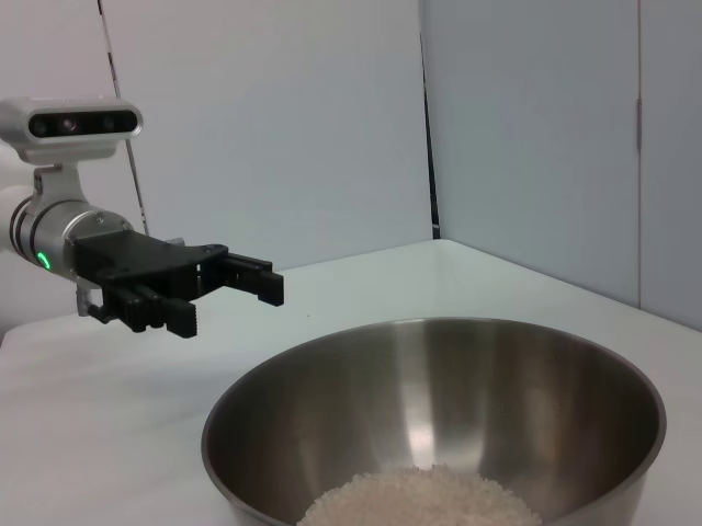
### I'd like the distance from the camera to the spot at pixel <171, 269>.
419 mm.

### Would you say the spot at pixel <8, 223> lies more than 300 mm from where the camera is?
Yep.

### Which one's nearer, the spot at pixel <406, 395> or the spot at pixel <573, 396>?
The spot at pixel <573, 396>.

